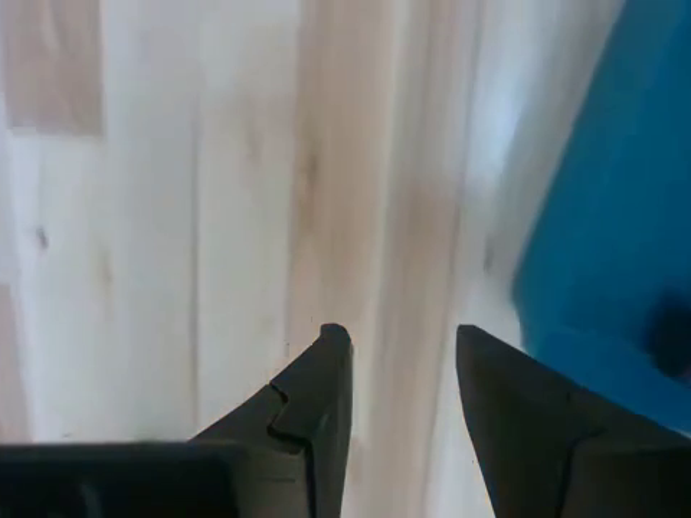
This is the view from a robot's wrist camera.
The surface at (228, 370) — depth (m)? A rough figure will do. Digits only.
0.24
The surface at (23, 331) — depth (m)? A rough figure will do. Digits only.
0.24
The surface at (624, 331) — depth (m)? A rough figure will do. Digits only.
0.22
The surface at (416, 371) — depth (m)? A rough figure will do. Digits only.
0.23
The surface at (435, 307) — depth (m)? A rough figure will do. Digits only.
0.22
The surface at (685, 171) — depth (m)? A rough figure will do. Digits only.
0.20
